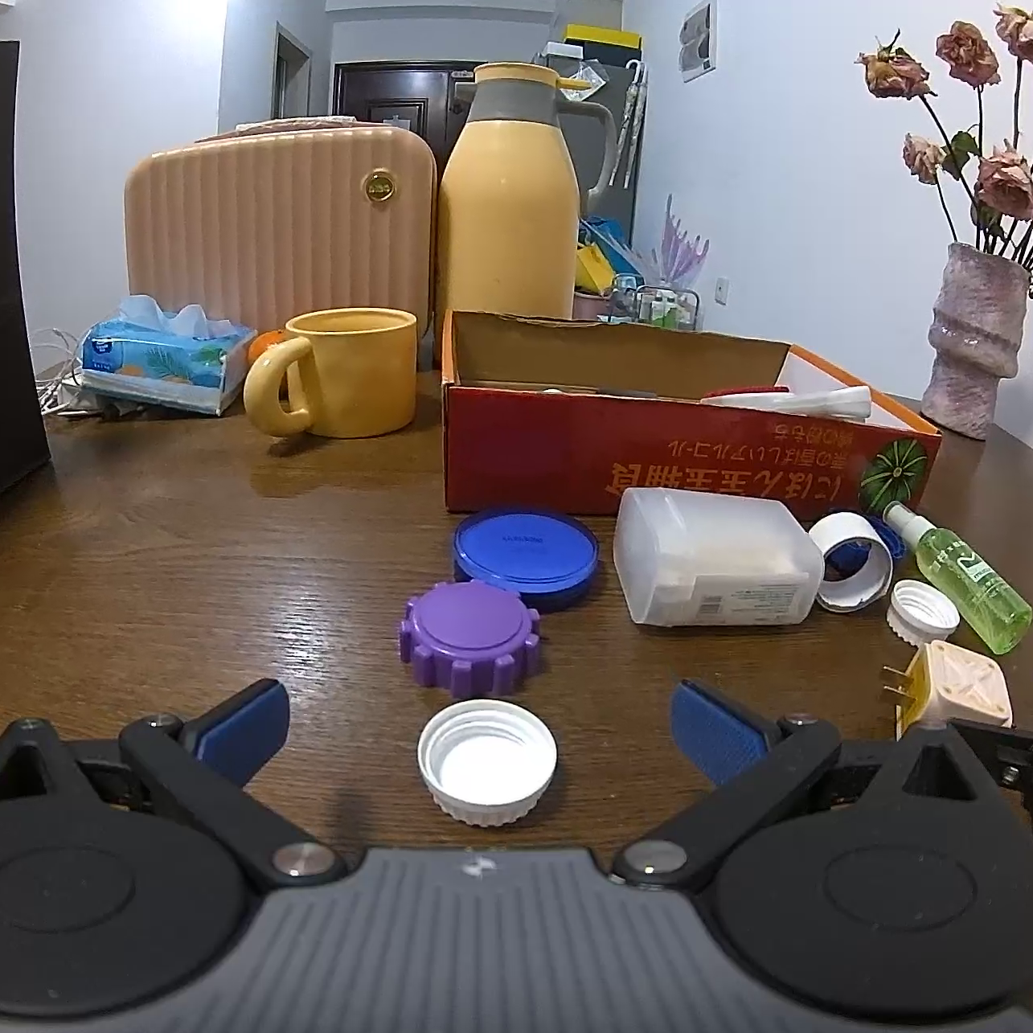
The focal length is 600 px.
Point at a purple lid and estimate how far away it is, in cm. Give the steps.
Position in the image: (468, 640)
Edges: (399, 639), (539, 639)
Span in pixels = 539 - 399 = 140 px
Actual span: about 5.1 cm
Depth = focal length * actual span / span in pixels = 600 * 5.1 / 140 = 21.9 cm
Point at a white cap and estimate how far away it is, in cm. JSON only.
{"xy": [485, 756], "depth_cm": 17.0}
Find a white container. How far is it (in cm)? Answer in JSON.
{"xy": [691, 556], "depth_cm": 22.9}
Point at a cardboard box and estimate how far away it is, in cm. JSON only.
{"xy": [629, 422], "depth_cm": 29.6}
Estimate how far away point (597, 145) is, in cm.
252.5
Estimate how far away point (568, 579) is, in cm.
25.4
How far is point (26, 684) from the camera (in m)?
0.190
